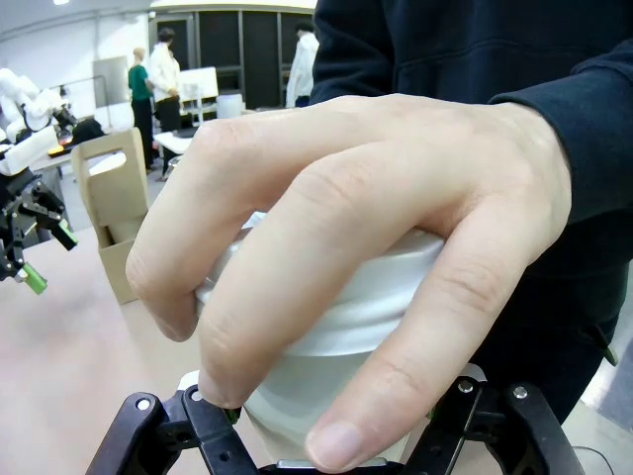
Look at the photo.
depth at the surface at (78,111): 478.5 centimetres
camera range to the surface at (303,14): 649.9 centimetres
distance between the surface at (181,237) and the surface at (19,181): 40.5 centimetres
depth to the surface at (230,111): 413.1 centimetres
